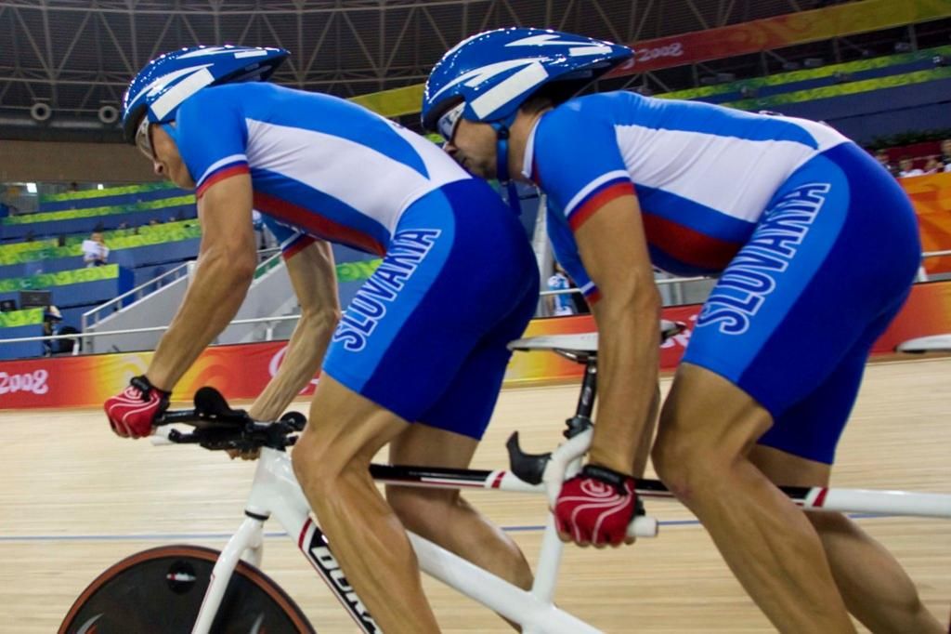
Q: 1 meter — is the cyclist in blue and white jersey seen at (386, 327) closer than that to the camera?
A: No
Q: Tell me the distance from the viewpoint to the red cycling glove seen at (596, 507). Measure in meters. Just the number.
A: 1.660
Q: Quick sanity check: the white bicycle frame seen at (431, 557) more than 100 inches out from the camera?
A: No
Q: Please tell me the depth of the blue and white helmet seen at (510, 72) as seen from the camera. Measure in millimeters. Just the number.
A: 1882
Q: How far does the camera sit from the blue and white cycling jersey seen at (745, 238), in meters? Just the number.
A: 1.828
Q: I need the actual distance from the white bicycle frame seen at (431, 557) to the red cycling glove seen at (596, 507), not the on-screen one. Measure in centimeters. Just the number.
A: 34.0
